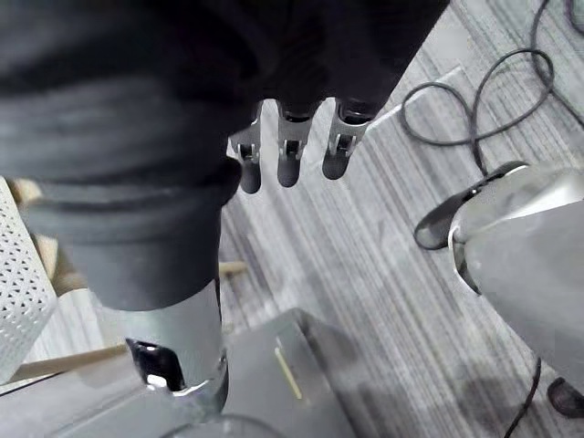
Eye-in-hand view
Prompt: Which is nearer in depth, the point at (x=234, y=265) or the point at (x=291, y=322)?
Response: The point at (x=291, y=322).

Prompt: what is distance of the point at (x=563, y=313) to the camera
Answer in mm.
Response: 143 mm.

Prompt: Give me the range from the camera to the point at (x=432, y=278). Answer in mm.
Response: 518 mm.

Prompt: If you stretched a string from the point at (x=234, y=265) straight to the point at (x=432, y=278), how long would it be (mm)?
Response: 435 mm.

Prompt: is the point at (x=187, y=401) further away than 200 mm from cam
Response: No.

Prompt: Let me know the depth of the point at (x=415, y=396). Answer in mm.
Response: 533 mm.

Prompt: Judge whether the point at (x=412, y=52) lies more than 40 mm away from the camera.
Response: Yes.

